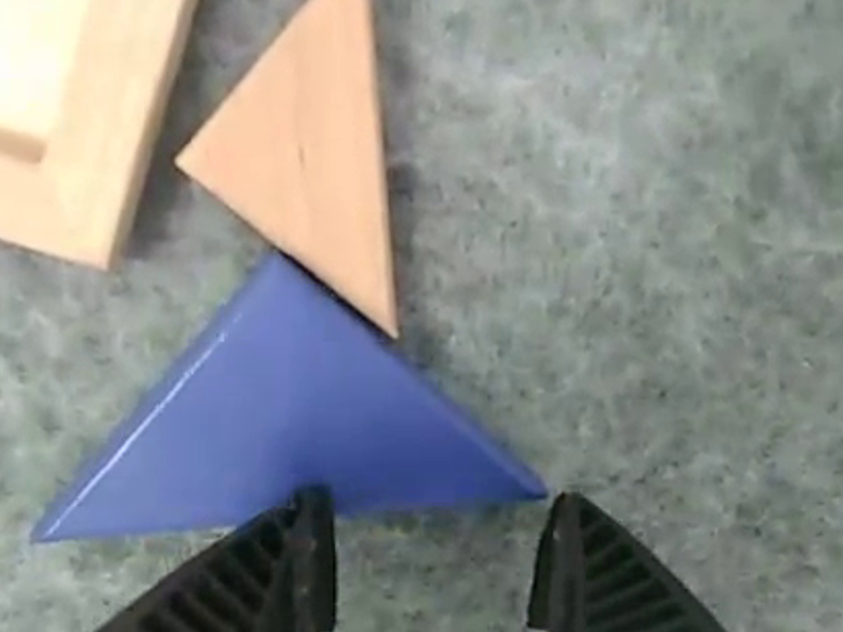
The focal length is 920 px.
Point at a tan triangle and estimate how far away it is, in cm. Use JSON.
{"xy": [290, 149], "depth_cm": 10.9}
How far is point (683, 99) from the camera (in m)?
0.124
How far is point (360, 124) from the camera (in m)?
0.110
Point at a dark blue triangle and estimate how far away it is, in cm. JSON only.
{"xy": [290, 396], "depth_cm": 11.1}
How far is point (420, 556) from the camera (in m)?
0.130
